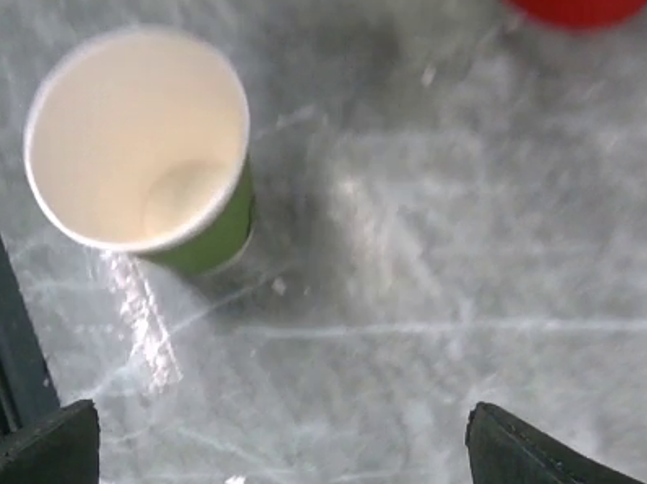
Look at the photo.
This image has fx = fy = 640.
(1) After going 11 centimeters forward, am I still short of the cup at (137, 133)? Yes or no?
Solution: Yes.
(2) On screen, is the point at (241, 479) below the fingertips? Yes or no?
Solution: Yes.
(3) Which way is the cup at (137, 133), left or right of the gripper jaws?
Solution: Left.
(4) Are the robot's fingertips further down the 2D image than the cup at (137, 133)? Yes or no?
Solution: Yes.
